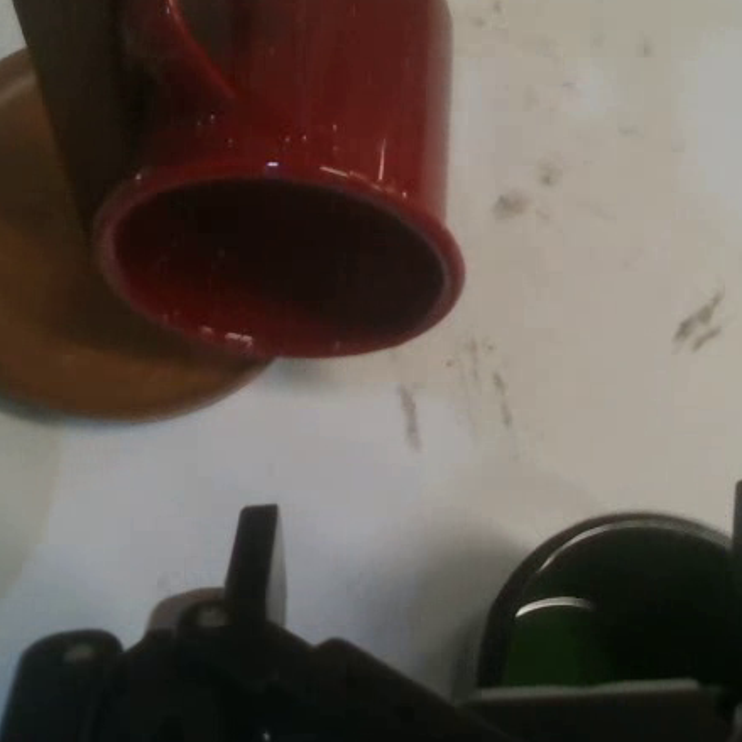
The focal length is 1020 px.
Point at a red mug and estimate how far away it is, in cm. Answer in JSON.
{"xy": [276, 229], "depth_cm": 33.0}
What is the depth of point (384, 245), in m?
0.307
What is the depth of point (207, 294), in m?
0.314
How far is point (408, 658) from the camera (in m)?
0.320
